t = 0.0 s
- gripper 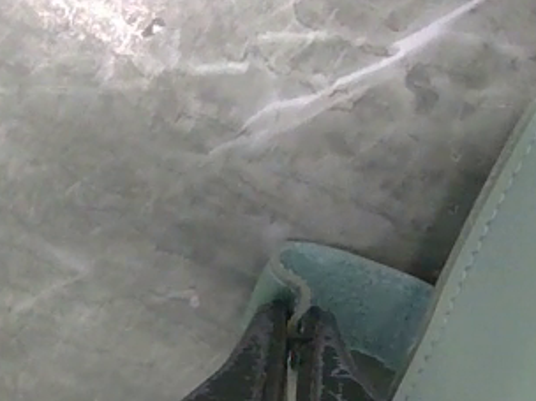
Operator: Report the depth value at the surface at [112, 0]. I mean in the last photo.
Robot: Around 13.4 cm.
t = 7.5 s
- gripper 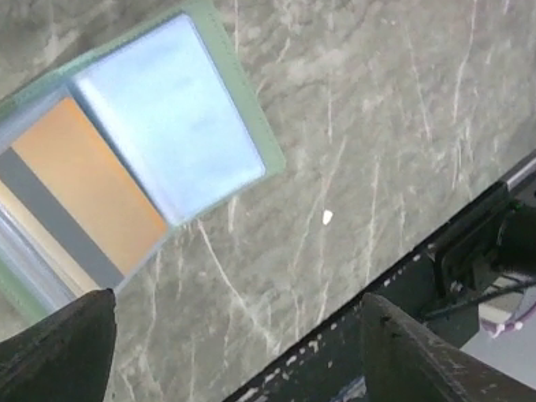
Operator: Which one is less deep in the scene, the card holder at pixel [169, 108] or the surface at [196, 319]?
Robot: The card holder at pixel [169, 108] is closer to the camera.
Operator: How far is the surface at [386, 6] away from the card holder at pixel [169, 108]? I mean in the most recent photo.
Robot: About 19.4 cm.
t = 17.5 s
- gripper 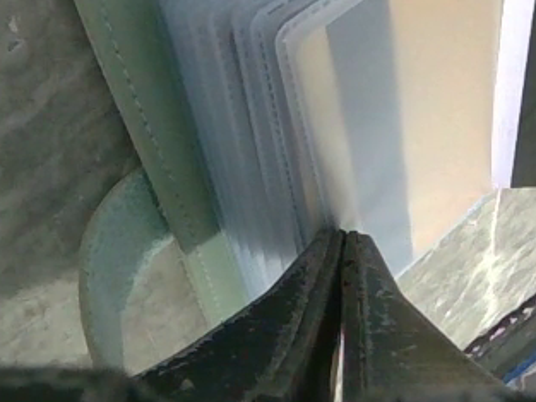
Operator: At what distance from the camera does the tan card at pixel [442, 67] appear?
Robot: Approximately 13.4 cm.
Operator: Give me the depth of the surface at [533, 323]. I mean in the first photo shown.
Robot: 13.6 cm from the camera.
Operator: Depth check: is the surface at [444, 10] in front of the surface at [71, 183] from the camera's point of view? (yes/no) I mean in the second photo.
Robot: No
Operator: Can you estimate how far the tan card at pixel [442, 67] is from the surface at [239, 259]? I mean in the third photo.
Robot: approx 5.6 cm
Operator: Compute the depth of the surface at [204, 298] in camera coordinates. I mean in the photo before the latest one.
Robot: 35.3 cm or so.
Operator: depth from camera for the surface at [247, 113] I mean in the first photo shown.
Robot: About 13.9 cm from the camera.
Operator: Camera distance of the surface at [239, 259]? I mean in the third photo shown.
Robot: I'd estimate 15.3 cm.
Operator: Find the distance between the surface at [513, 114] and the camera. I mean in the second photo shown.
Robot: Close to 53.7 cm.
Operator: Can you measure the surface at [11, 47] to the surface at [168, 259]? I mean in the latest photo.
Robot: Best guess: 6.1 cm.
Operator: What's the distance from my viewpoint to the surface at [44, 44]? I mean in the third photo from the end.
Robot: Around 13.8 cm.
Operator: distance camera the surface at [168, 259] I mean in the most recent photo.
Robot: 15.5 cm from the camera.
